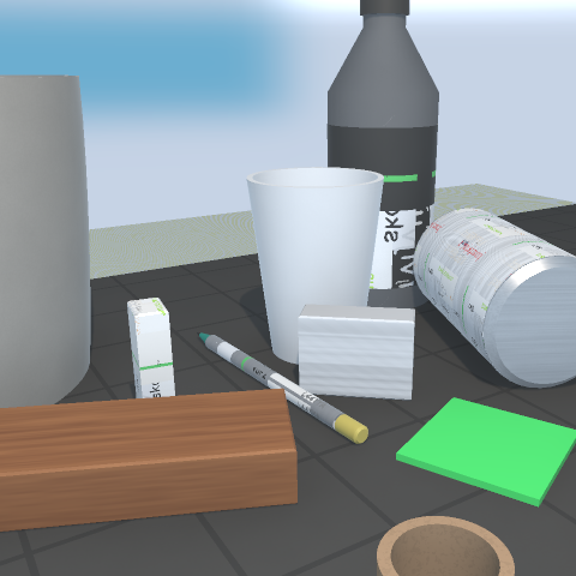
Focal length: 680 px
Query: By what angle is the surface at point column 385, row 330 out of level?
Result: about 90 degrees
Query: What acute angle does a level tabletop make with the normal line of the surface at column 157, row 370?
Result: about 0 degrees
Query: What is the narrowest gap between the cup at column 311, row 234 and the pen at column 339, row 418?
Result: about 1.7 cm
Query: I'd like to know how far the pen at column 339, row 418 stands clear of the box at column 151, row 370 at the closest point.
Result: about 4.7 cm
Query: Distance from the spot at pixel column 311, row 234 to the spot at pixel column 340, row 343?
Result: about 5.4 cm
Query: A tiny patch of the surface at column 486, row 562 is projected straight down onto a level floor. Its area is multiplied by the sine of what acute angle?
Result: about 1 degree
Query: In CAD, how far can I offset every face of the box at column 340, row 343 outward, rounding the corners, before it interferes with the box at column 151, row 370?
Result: about 6.0 cm
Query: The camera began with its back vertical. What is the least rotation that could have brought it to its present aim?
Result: about 18 degrees
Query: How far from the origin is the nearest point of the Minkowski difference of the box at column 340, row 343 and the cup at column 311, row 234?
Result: about 1.1 cm
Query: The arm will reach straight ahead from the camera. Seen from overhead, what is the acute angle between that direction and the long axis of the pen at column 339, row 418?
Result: about 34 degrees
